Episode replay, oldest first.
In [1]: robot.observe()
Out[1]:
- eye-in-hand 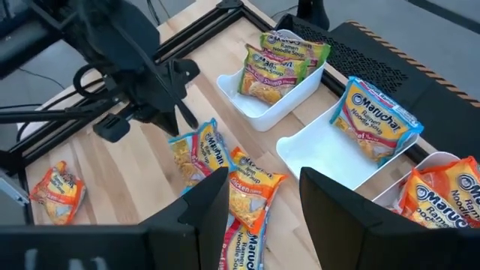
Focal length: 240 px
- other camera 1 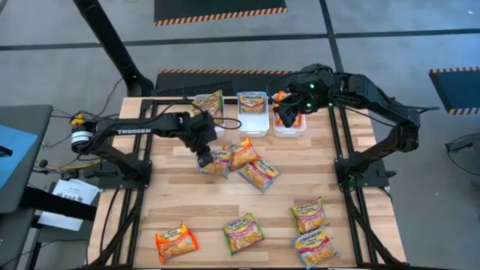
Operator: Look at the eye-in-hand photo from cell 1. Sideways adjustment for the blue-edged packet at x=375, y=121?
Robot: 20.5cm right
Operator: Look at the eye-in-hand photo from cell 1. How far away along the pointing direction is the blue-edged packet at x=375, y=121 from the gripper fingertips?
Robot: roughly 28.4cm
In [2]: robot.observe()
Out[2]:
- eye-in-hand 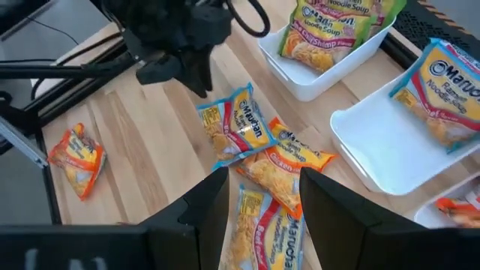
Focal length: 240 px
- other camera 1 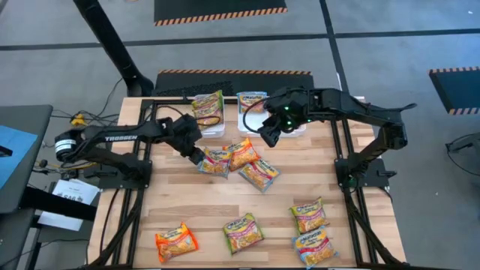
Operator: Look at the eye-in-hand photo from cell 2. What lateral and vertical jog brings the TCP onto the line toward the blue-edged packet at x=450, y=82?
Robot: 26.5cm right; 1.2cm up
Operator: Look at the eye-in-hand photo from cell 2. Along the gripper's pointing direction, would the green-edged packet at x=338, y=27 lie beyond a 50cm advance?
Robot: no
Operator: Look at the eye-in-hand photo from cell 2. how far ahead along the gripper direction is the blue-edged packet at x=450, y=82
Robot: roughly 23.0cm
